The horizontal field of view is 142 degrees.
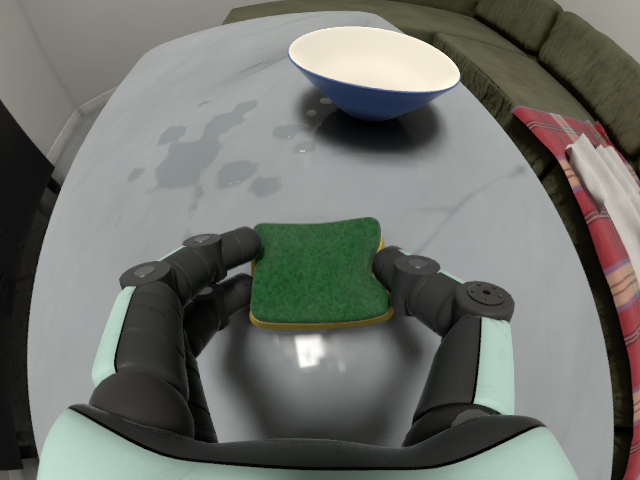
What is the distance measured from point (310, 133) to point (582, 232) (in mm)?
656

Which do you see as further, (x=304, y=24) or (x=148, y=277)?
(x=304, y=24)

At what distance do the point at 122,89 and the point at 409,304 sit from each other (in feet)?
2.183

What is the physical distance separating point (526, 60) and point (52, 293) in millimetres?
1744

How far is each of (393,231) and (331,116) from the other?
0.168 meters

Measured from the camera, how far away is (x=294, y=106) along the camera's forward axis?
0.303 meters

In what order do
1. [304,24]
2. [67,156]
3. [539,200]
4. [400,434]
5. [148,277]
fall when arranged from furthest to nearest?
1. [67,156]
2. [304,24]
3. [539,200]
4. [400,434]
5. [148,277]

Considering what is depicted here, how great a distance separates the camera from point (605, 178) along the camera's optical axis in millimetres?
379

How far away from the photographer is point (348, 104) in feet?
0.745

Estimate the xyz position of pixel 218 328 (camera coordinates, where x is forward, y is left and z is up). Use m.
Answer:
(0.128, 0.055, -0.048)

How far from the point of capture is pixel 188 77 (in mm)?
368

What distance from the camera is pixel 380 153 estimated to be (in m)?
0.262

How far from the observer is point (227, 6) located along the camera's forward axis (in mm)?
1116

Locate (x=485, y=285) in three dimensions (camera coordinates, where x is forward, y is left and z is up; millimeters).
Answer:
(91, -69, -19)

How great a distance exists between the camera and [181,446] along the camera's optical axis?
0.027 meters

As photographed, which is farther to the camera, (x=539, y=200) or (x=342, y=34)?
(x=342, y=34)

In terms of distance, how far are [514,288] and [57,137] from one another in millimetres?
2500

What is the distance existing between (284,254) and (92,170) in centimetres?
35.7

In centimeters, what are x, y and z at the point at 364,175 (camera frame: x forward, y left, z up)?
(24.8, -4.4, 6.4)

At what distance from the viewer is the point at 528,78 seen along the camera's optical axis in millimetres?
638

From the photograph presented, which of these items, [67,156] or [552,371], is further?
[67,156]

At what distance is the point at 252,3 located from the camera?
1142 millimetres

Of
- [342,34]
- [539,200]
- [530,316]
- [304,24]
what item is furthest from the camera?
[304,24]
